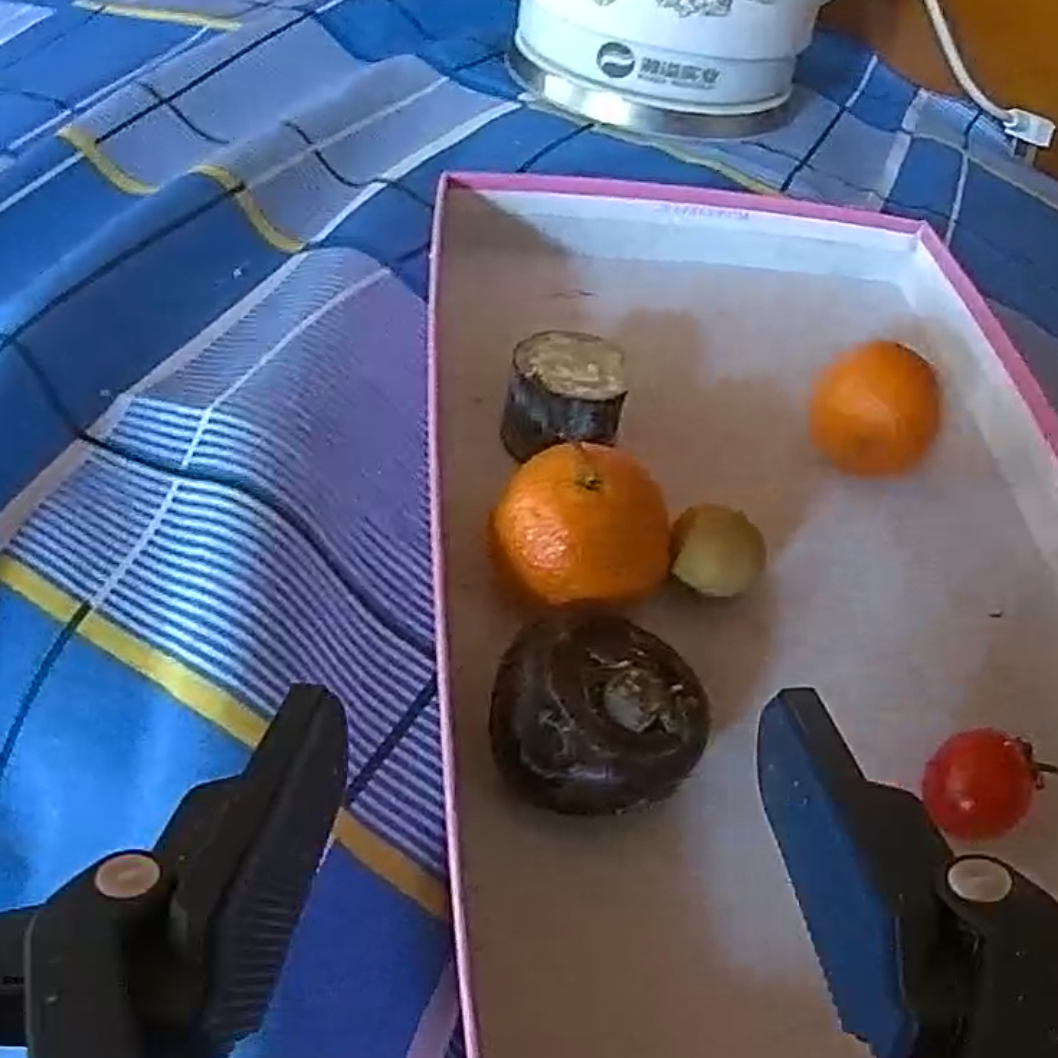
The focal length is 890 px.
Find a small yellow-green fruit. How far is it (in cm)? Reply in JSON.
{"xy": [716, 549], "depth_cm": 20.3}
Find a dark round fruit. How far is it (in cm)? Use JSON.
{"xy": [599, 731], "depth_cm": 16.4}
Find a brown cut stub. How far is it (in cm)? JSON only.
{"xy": [564, 393], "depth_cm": 22.3}
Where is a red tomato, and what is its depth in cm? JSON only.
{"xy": [980, 783], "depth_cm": 16.7}
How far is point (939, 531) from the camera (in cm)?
24.3
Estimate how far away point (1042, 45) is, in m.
0.45
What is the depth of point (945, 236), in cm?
36.6
